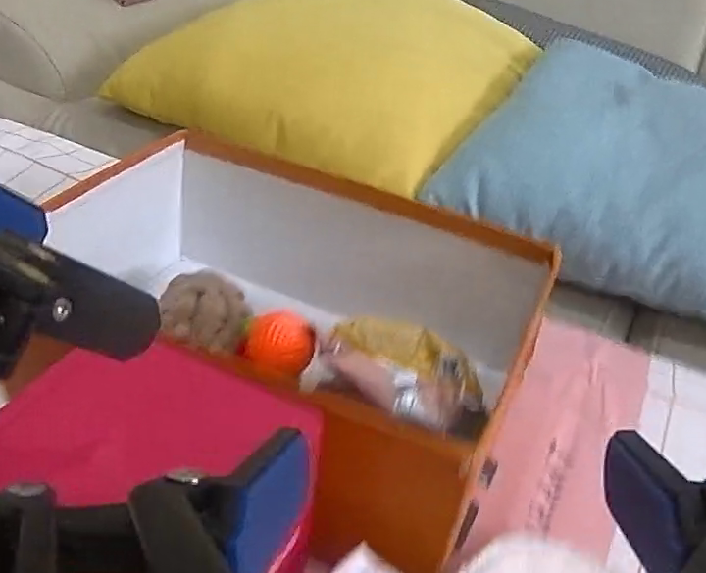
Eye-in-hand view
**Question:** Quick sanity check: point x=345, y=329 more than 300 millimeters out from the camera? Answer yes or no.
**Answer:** Yes.

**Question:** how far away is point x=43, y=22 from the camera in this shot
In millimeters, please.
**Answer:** 916

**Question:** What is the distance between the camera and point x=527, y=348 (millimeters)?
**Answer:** 367

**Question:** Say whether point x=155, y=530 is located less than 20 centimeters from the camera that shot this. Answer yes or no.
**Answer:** Yes.

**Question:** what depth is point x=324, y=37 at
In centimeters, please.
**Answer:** 75.5

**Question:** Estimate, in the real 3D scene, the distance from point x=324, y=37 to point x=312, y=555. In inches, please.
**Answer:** 22.3

